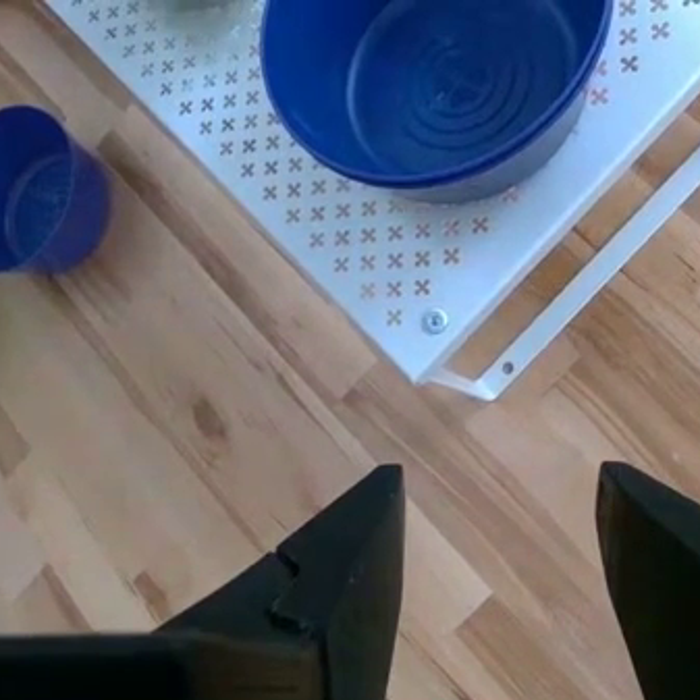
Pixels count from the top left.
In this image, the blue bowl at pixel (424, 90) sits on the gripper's left.
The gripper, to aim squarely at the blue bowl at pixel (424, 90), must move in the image up.
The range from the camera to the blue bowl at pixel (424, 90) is 26 centimeters.
